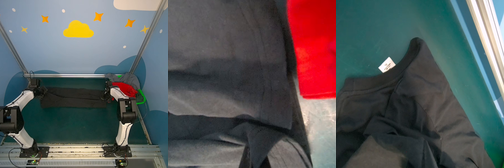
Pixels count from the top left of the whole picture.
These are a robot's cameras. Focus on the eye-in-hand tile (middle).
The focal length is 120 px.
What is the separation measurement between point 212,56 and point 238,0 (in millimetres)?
52

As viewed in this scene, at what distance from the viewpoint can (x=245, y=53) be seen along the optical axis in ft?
0.369

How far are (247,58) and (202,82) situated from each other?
5.0cm

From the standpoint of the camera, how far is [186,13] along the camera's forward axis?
0.109 m

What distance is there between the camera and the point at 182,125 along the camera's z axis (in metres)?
0.156

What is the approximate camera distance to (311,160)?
0.413 feet

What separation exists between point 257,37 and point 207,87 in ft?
0.213

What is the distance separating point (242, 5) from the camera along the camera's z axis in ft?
0.320

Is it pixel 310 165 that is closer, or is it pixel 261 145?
pixel 261 145

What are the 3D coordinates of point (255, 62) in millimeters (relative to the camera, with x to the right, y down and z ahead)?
(3, -20, 114)

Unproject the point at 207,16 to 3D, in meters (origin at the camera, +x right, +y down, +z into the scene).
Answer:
(-0.040, -0.057, 0.105)

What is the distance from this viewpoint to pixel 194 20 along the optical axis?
0.359ft

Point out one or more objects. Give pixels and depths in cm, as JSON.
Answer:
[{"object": "black t-shirt", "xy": [208, 76], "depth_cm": 11.8}]

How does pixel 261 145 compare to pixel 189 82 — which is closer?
pixel 261 145

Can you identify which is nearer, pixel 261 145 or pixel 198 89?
pixel 261 145

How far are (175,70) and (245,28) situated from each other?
0.088 m

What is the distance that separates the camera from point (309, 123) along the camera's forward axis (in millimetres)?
117

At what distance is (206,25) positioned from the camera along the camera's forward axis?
10.8 centimetres
